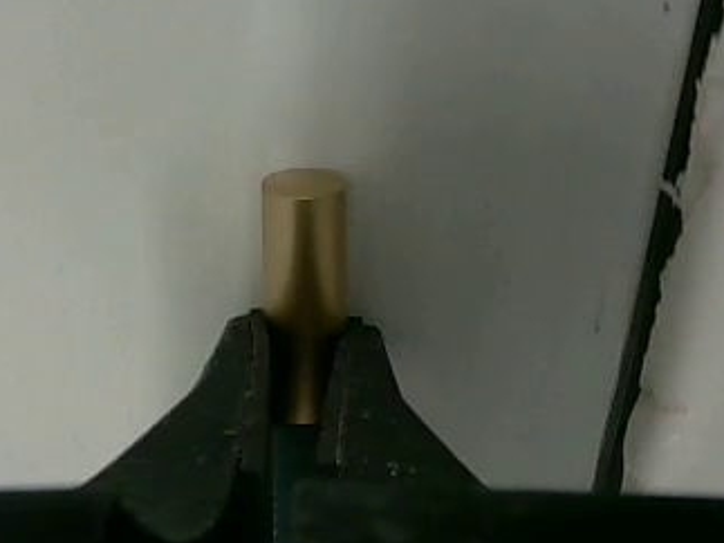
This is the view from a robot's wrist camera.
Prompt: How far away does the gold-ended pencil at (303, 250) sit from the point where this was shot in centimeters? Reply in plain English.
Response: The distance from the camera to the gold-ended pencil at (303, 250) is 13.3 cm.

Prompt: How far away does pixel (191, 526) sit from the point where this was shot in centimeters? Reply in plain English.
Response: The distance from the camera to pixel (191, 526) is 6.6 cm.

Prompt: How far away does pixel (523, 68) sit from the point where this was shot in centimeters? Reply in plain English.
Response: The distance from the camera to pixel (523, 68) is 13.0 cm.

